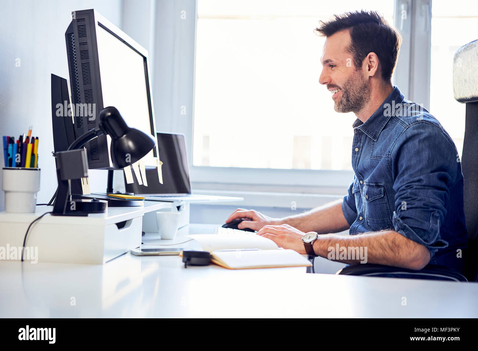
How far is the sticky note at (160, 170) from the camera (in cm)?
121.4
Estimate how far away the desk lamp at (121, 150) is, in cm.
80.6
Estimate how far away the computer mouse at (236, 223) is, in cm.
135.5
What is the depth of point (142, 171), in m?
1.043
